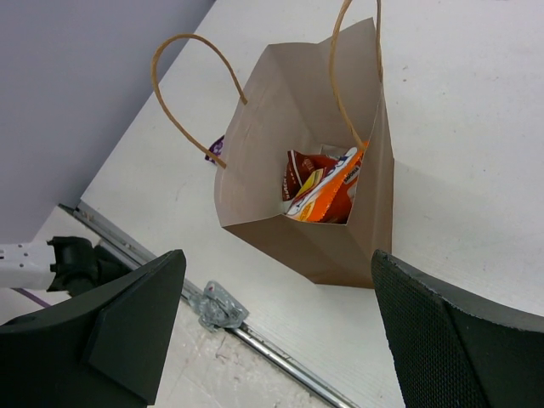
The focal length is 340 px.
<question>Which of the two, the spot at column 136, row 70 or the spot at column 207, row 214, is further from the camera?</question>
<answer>the spot at column 136, row 70</answer>
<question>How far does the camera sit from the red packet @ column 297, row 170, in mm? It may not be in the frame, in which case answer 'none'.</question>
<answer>397 mm</answer>
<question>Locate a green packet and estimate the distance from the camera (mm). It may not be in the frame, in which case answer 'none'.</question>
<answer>none</answer>
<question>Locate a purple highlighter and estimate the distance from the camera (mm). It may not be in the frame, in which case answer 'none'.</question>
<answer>none</answer>
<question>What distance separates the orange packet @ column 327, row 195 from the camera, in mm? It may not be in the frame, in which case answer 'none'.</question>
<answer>297 mm</answer>
